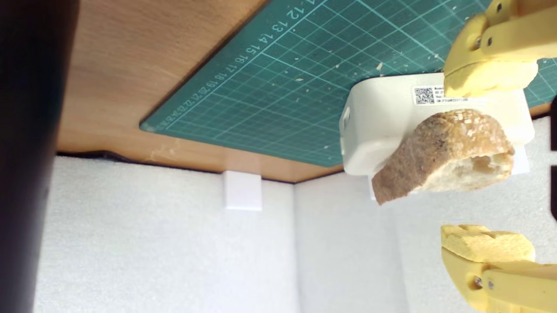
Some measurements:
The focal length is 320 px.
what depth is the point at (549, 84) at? 29.4 cm
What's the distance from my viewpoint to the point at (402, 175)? 25.6 cm
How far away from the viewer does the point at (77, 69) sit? 25.5 cm
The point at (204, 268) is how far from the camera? 51.0 cm
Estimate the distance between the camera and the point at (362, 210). 53.6 cm
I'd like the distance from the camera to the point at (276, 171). 56.9 cm
